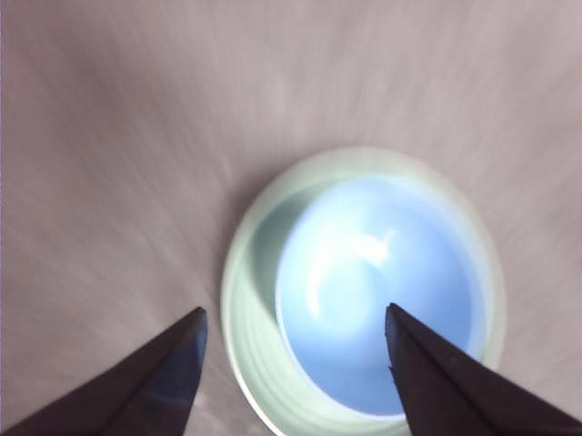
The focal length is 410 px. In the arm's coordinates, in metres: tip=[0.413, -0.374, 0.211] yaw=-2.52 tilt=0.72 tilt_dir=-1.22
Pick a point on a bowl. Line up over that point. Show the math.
Bowl: at (376, 295)
Spot straight below the gripper: (244, 341)
Offset right in the image ≈ 0.100 m
Offset up in the image ≈ 0.034 m
Image right, in the arm's axes = (cos(yaw), sin(yaw)) = (cos(-2.52), sin(-2.52)) = (-0.813, -0.582)
Image up, in the arm's axes = (-sin(yaw), cos(yaw)) = (0.582, -0.813)
Move = offset right × image right + offset up × image up = 0.100 × (-0.813, -0.582) + 0.034 × (0.582, -0.813) = (-0.062, -0.086) m
Target = tip + move = (0.413, -0.374) + (-0.062, -0.086) = (0.351, -0.460) m
Distance to move = √((-0.062)² + (-0.086)²) = 0.106 m
Lined up before moving (within 0.02 m)? 0.106 ≥ 0.02, so no
